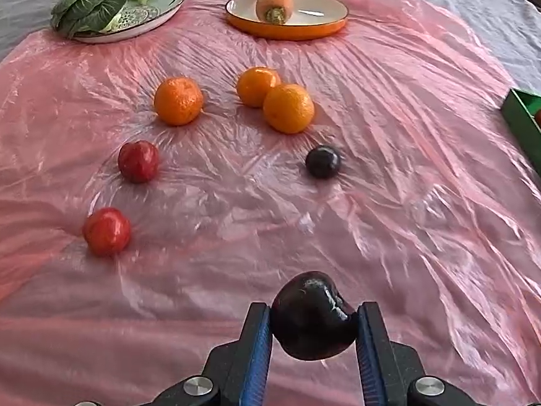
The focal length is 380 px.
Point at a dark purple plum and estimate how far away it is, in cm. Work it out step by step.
Location: (313, 317)
Edge pixels: (284, 285), (338, 354)
Apparent size = √((338 − 284)² + (354 − 285)²) = 88 px
Real size ≈ 2.8 cm
Distance from the camera = focal length × real size / apparent size = 380 × 2.8 / 88 = 12.1 cm
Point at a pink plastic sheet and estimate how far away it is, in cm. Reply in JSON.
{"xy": [370, 231], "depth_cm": 26.0}
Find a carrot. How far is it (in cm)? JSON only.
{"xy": [286, 12], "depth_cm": 43.1}
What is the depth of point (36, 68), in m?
0.310
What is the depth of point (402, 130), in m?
0.330
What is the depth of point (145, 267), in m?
0.223
